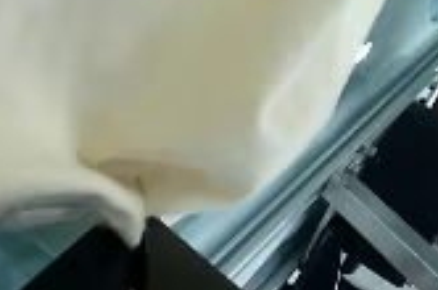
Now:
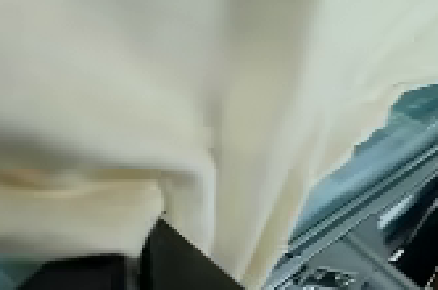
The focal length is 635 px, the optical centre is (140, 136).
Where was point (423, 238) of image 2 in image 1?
[316, 258]
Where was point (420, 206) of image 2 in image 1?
[308, 227]
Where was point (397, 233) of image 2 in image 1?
[283, 260]
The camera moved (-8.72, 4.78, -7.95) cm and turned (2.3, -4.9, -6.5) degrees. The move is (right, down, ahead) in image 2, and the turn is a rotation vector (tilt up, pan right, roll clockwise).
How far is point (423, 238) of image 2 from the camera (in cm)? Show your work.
Same point in image 1: (316, 258)
Lens distortion: small
Without the rotation = (316, 258) rotated by (-2.3, 4.9, 6.5) degrees = (361, 311)
Shift in y = 311 - 238 = 73 px
Pixels from centre = 311 - 136 = 175 px
Depth = (focal length × move down - pixels from centre × move ahead) / shift = (635 × 4.78 - 175 × (-7.95)) / 73 = (3035.3 - (-1391.25)) / 73 = 4426.55 / 73 = 60.6 cm
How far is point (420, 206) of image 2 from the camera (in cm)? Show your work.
Same point in image 1: (308, 227)
Lens distortion: small
Without the rotation = (308, 227) rotated by (-2.3, 4.9, 6.5) degrees = (356, 278)
Shift in y = 278 - 206 = 72 px
Pixels from centre = 278 - 136 = 142 px
Depth = (focal length × move down - pixels from centre × move ahead) / shift = (635 × 4.78 - 142 × (-7.95)) / 72 = (3035.3 - (-1128.9)) / 72 = 4164.2 / 72 = 57.8 cm
